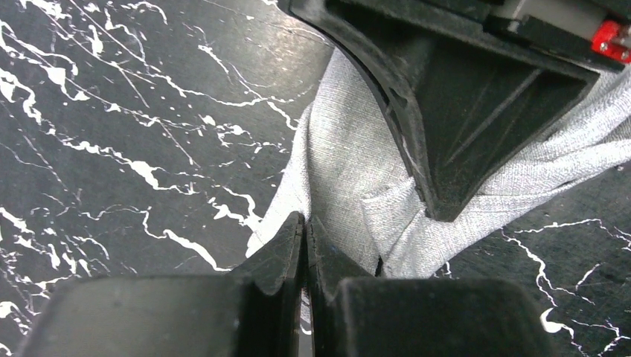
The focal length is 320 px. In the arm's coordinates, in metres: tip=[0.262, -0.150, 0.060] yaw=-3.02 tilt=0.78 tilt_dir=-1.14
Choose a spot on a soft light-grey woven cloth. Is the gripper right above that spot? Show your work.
Soft light-grey woven cloth: pixel (347, 184)
Spot straight below the gripper: (319, 207)
Offset right in the image ≈ 0.014 m
Offset up in the image ≈ 0.012 m
Image right, in the arm's axes = (cos(yaw), sin(yaw)) = (cos(-3.02), sin(-3.02)) = (-0.993, -0.121)
Image up, in the arm's axes = (-sin(yaw), cos(yaw)) = (0.121, -0.993)
Move = offset right * image right + offset up * image up = 0.014 * (-0.993, -0.121) + 0.012 * (0.121, -0.993) = (-0.012, -0.014) m
Target = tip + move = (0.262, -0.150) + (-0.012, -0.014) = (0.250, -0.164) m
Length of the move = sqrt((-0.012)^2 + (-0.014)^2) = 0.018 m
Lined up (within 0.02 m)? 0.018 < 0.02, so yes
